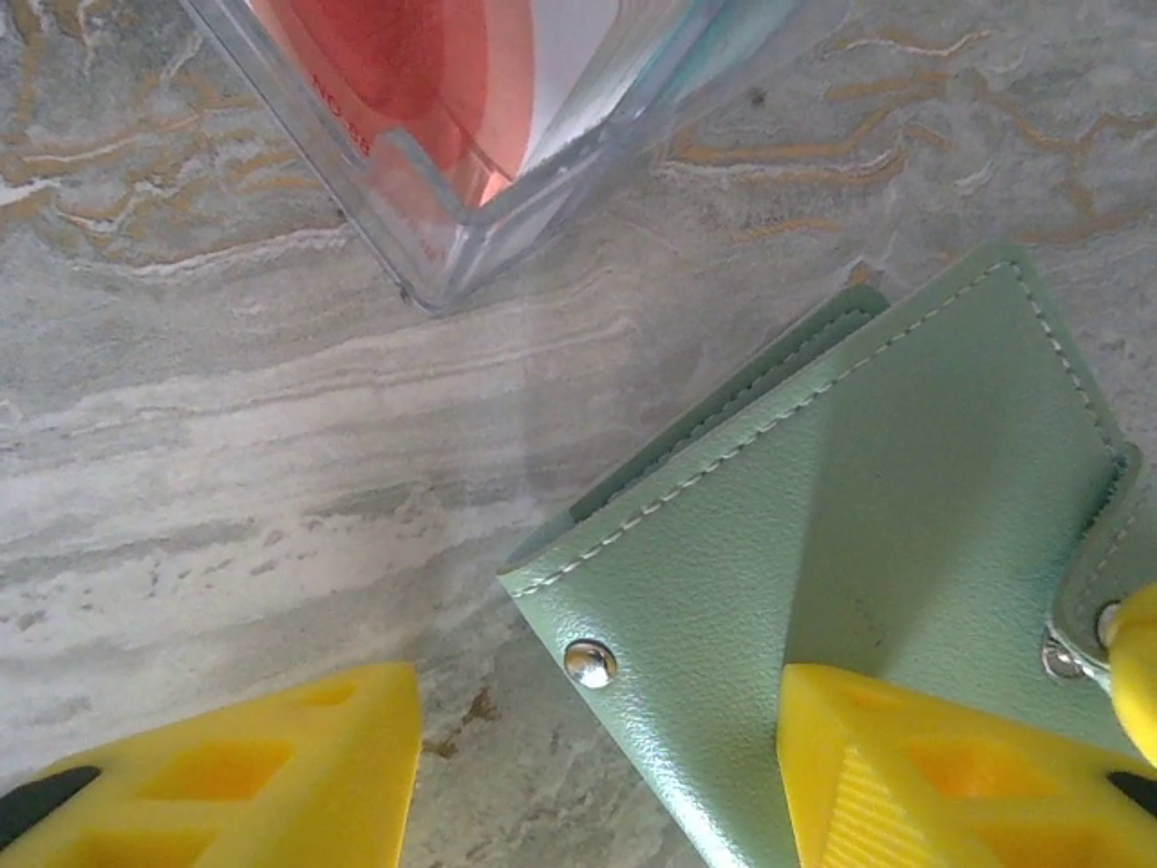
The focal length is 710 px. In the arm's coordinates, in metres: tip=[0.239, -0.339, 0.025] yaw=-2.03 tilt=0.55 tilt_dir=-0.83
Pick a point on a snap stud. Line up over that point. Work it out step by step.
Snap stud: at (584, 664)
Going straight down, the gripper lands at: (597, 702)
Error right in the picture ≈ -0.003 m
Error up in the picture ≈ 0.006 m
Picture right, in the arm's axes = (cos(yaw), sin(yaw)) = (cos(-2.03), sin(-2.03)) = (-0.443, -0.896)
Picture up, in the arm's axes = (-sin(yaw), cos(yaw)) = (0.896, -0.443)
Move = error right × picture right + error up × picture up = -0.003 × (-0.443, -0.896) + 0.006 × (0.896, -0.443) = (0.007, 0.000) m
Goal = tip + move = (0.239, -0.339) + (0.007, 0.000) = (0.246, -0.339) m
Length of the move = √(0.007² + 0.000²) = 0.007 m
Already lined up (within 0.02 m)? 0.007 < 0.02, so yes
